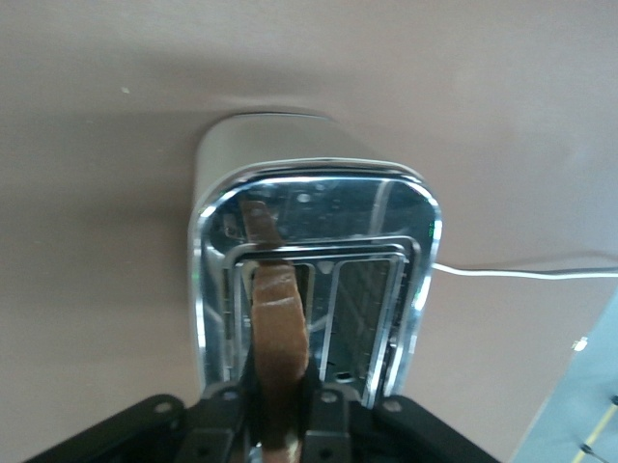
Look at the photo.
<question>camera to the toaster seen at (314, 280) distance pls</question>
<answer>~22.5 centimeters</answer>
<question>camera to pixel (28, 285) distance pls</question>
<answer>~36.9 centimeters</answer>
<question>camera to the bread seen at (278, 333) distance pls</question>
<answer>~15.1 centimeters</answer>
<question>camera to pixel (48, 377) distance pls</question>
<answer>~42.0 centimeters</answer>
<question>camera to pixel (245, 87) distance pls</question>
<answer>~34.0 centimeters</answer>
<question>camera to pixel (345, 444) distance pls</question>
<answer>~9.0 centimeters</answer>
